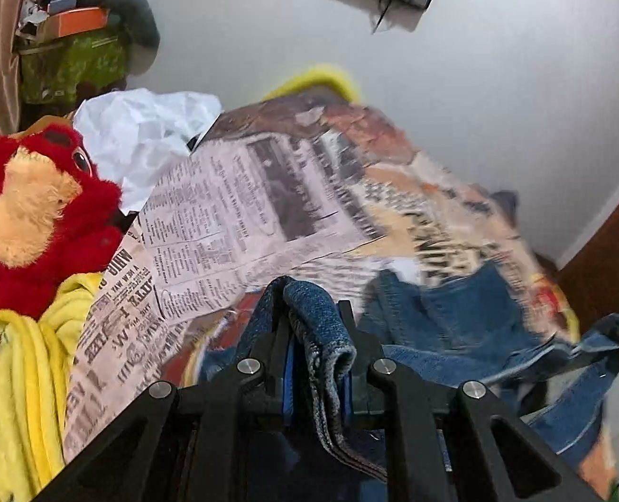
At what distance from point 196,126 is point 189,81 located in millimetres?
913

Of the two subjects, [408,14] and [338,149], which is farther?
[408,14]

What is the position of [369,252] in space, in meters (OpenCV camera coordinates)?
(0.077, 0.002, 0.372)

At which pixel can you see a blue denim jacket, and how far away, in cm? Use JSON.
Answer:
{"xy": [452, 315], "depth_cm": 28.4}

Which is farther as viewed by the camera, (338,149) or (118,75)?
(118,75)

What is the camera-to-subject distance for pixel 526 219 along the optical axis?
1.516 meters

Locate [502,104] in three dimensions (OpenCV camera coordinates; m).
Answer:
(0.941, -0.706, 1.063)

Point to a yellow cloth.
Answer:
(21,381)

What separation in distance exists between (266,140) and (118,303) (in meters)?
0.320

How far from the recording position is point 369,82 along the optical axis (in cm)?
112.2

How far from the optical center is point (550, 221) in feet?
4.914

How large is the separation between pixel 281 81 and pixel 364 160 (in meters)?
0.931

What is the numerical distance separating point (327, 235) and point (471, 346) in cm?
23.3

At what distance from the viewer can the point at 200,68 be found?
111.4 centimetres

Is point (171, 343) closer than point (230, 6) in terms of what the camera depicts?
Yes

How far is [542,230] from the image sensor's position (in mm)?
1558

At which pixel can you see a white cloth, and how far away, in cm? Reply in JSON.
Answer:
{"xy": [140, 130], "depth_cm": 45.7}

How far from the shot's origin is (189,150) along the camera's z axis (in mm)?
384

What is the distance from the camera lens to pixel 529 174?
1299mm

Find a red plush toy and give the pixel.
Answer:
[21,216]

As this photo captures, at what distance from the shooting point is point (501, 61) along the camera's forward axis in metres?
0.908
